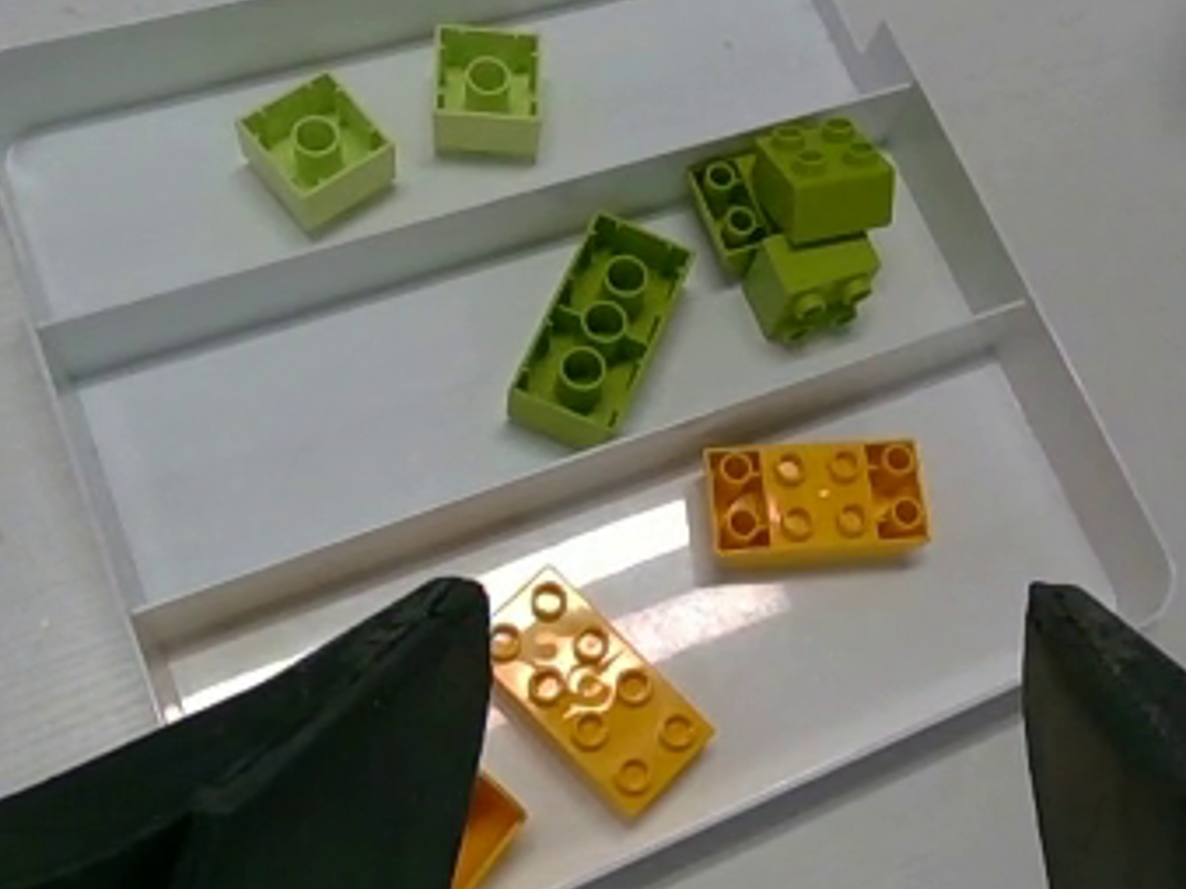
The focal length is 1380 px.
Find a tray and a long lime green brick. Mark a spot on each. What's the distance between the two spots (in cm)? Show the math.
Tray: at (292, 442), depth ≈ 38.1 cm
Long lime green brick: at (603, 323), depth ≈ 40.4 cm
Difference in the image plane ≈ 9.1 cm
Depth difference = 40.4 - 38.1 = 2.3 cm
Distance = sqrt(difference in the image plane^2 + depth difference^2) = sqrt(9.1^2 + 2.3^2) = 9.4 cm
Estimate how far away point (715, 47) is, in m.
0.459
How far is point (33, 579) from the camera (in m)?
0.356
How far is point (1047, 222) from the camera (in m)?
0.469
